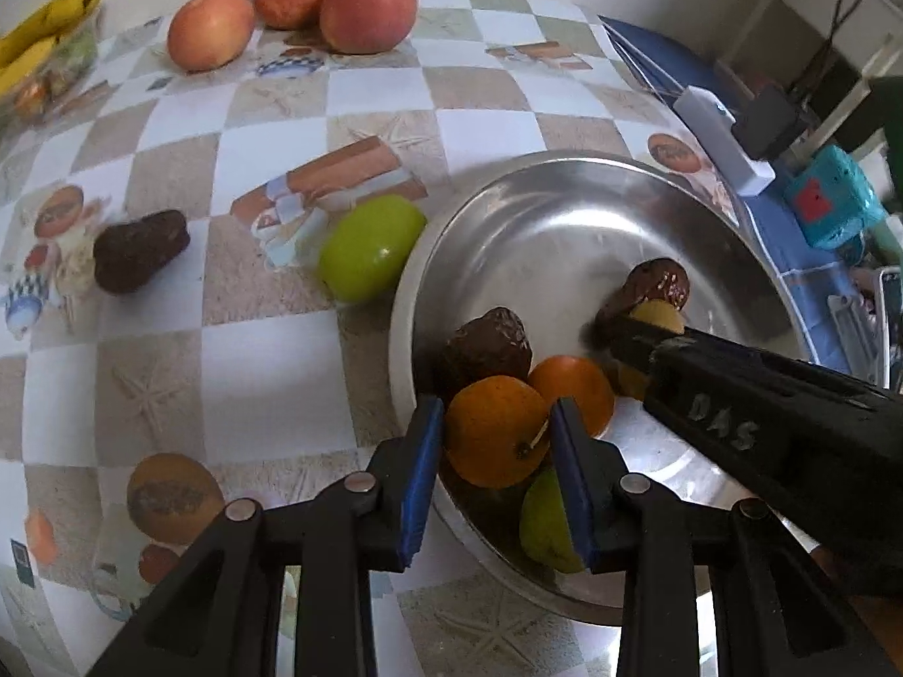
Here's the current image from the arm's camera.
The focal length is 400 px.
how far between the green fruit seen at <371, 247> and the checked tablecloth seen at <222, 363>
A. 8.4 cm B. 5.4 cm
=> A. 8.4 cm
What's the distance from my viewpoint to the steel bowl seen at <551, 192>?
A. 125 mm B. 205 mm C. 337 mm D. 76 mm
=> B. 205 mm
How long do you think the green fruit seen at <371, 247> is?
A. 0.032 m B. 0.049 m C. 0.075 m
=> B. 0.049 m
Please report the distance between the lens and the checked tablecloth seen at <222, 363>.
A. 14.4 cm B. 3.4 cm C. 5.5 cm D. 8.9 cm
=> A. 14.4 cm
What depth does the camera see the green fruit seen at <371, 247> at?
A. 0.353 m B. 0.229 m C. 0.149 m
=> C. 0.149 m
